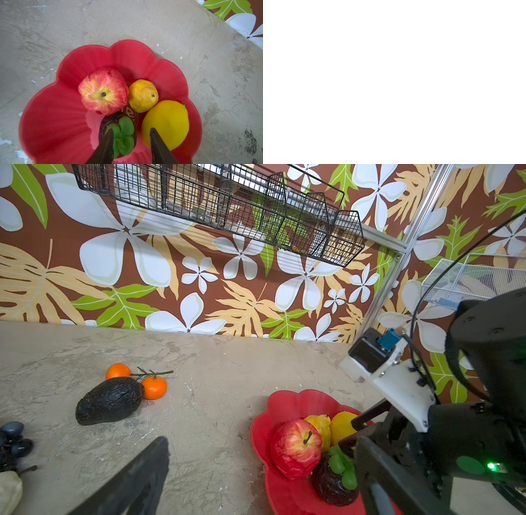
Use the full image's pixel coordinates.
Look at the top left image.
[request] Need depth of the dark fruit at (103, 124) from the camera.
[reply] The dark fruit at (103, 124) is at a depth of 13.4 cm.
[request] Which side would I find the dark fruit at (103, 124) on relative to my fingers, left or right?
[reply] Compared with the jaws, the dark fruit at (103, 124) is off to the left.
